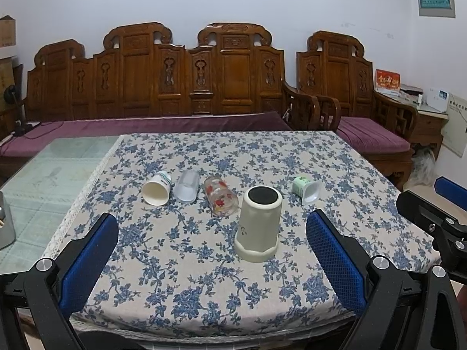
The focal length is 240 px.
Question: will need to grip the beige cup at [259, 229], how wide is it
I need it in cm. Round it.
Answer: 8

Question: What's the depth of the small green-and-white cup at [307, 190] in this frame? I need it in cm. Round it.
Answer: 57

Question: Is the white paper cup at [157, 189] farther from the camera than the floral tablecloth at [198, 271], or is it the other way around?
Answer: white paper cup

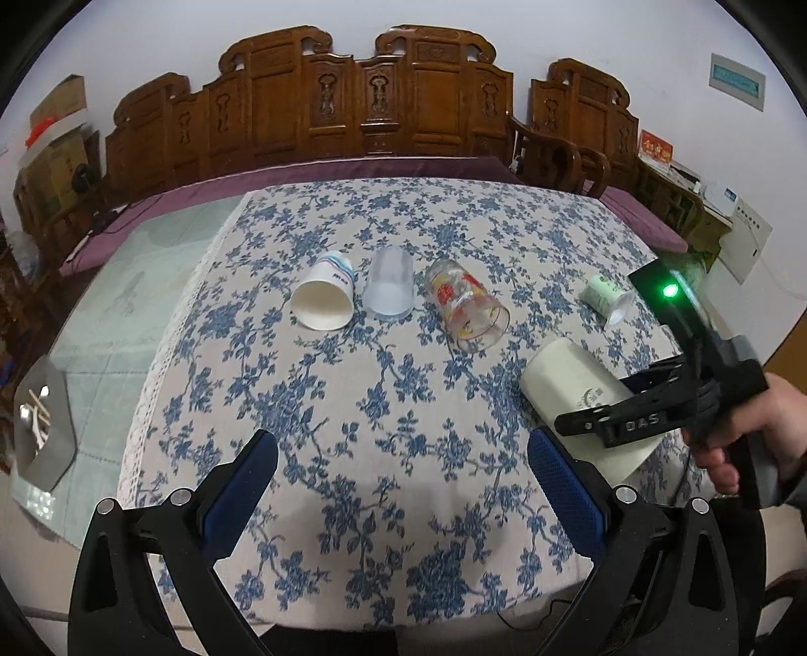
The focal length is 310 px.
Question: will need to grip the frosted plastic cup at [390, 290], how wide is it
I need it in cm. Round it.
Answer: 5

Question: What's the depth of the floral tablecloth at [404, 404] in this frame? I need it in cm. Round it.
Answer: 30

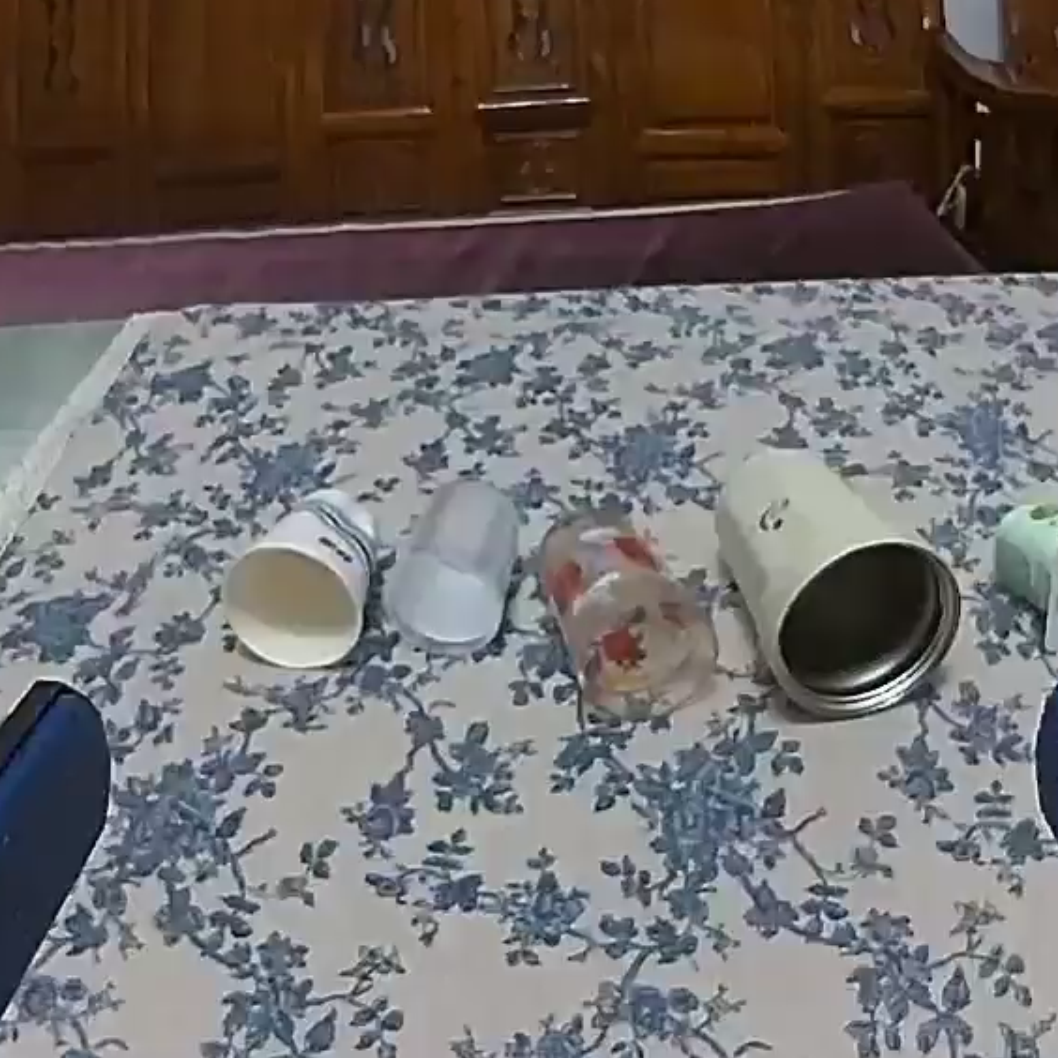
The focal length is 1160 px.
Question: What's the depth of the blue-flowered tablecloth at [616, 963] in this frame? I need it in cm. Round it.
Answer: 39

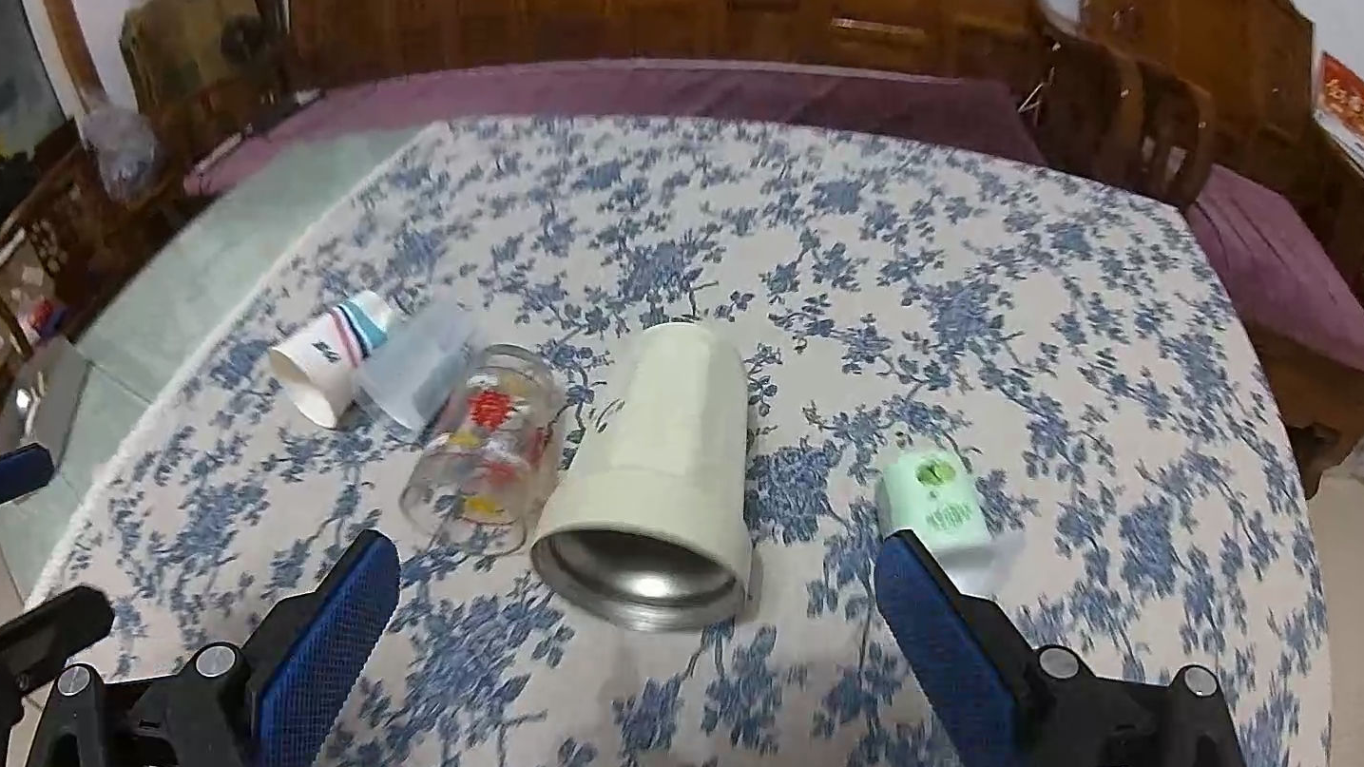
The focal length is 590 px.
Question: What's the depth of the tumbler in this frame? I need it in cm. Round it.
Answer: 22

